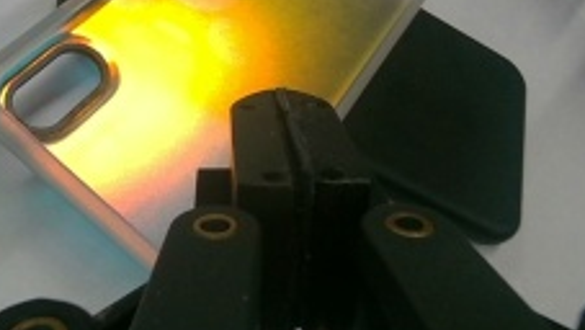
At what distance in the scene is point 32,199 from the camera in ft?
0.441

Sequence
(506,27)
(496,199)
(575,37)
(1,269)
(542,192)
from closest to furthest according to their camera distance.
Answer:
1. (1,269)
2. (496,199)
3. (542,192)
4. (506,27)
5. (575,37)

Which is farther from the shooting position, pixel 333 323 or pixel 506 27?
pixel 506 27

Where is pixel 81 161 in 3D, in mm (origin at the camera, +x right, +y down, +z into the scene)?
(-52, -1, 133)

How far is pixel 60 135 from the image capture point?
0.133m

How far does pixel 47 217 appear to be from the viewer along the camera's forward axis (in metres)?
0.135

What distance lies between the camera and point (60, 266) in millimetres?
133

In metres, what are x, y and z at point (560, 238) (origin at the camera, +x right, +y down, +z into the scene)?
(0.097, 0.026, 0.220)

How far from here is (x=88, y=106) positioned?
0.138 m

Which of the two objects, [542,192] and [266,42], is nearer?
[266,42]

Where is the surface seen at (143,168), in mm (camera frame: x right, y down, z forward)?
(-38, 1, 140)

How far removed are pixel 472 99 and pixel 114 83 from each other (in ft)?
0.423

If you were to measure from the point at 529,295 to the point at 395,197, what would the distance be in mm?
62

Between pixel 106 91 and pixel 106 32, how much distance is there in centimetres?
1.8

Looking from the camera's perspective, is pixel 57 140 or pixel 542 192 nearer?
pixel 57 140

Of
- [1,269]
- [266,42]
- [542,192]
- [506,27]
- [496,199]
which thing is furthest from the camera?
[506,27]

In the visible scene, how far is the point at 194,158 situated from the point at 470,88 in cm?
11.2

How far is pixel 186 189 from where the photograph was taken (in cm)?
14.3

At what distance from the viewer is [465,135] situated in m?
0.201

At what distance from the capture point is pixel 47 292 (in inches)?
5.11

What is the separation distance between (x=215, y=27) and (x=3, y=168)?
71 mm

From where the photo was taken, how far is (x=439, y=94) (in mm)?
202

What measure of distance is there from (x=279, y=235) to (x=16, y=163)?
8.9cm
